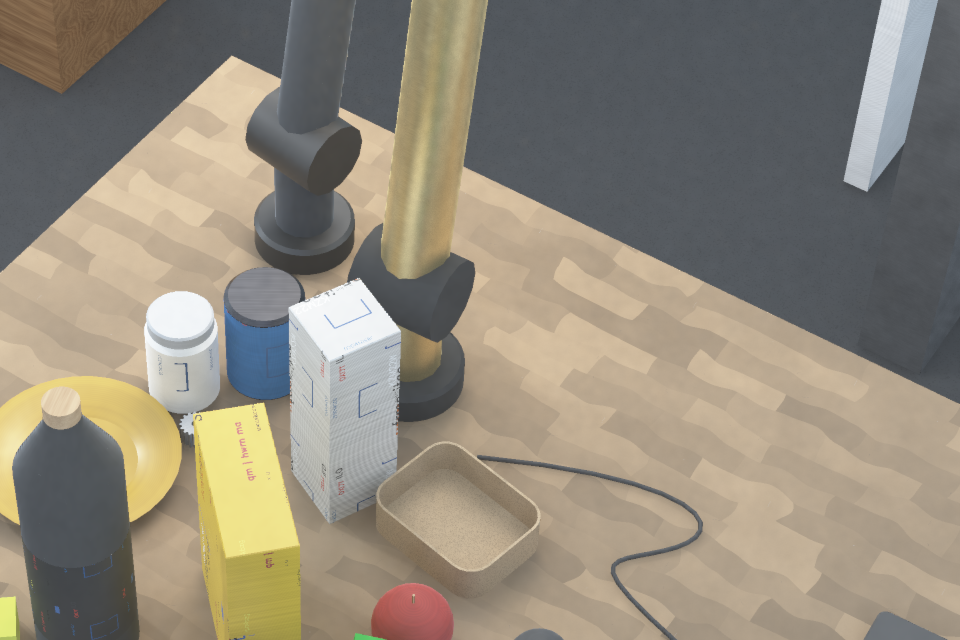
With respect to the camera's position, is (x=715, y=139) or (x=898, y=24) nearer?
(x=898, y=24)

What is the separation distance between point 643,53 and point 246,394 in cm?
154.5

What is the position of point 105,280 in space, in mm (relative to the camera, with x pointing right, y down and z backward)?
(-362, -38, -2488)

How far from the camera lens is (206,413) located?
2.11 metres

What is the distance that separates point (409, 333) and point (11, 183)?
54.28 inches

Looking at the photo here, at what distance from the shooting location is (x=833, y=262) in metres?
3.53

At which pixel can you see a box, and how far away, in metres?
(246, 527), 2.030 metres

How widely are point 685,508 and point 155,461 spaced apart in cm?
48.2

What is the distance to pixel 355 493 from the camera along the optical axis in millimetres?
2292

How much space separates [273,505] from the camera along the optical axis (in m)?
2.05

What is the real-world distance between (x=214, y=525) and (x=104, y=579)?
0.353 feet

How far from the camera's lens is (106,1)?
12.041 ft

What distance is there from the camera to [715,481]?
235.6 cm

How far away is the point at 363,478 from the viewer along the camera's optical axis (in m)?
2.28

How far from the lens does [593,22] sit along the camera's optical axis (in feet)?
12.58

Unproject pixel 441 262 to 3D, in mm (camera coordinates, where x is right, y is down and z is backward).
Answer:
(-34, -51, -2277)

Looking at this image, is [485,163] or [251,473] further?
[485,163]

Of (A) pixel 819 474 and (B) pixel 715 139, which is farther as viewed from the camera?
(B) pixel 715 139
